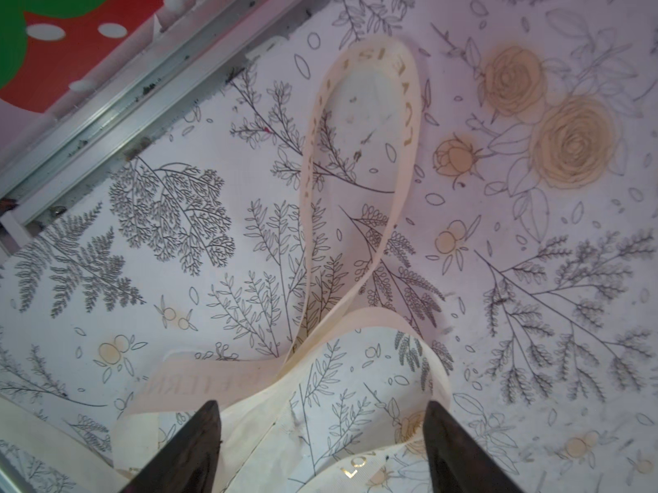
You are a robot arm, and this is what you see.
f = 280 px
1. I want to know how far the cream ribbon near [405, 106] is from the camera. Answer in meters. Just the number.
0.134
2. depth of point [58, 298]
Answer in meters. Just the number.
0.147
3. What's the camera depth reading for point [213, 219]? Answer in meters. Just the number.
0.141
